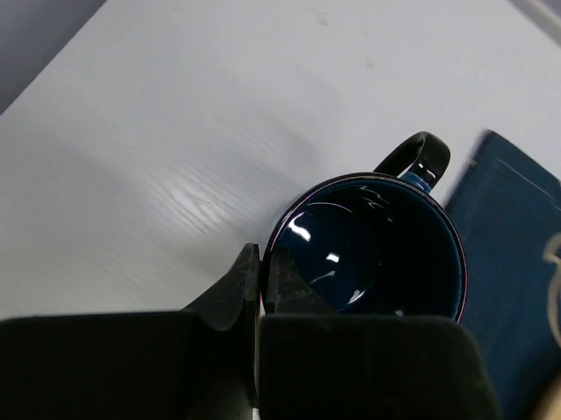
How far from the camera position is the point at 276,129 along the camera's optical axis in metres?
0.248

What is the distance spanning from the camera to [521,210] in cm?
27.6

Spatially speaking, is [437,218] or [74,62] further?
[74,62]

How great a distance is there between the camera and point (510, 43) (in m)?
0.289

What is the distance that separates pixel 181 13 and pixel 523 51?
28.2 centimetres

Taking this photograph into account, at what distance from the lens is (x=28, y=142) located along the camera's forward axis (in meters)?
0.220

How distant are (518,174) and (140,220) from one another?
29.5cm

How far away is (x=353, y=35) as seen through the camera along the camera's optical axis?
26.4 centimetres

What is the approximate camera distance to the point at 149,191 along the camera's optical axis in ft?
0.755

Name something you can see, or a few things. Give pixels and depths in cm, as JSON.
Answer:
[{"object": "mug", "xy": [377, 249], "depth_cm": 18.2}]

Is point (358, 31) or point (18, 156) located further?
point (358, 31)

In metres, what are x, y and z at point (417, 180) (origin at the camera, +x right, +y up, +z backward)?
(0.061, 0.016, -0.154)

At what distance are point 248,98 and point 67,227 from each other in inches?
5.88

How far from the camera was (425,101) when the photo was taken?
0.271 metres

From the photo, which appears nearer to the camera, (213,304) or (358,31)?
(213,304)

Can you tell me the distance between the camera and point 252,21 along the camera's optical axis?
0.822ft

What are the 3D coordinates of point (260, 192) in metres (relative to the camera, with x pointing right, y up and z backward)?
(-0.016, 0.016, -0.243)

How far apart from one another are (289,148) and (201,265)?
10.4cm
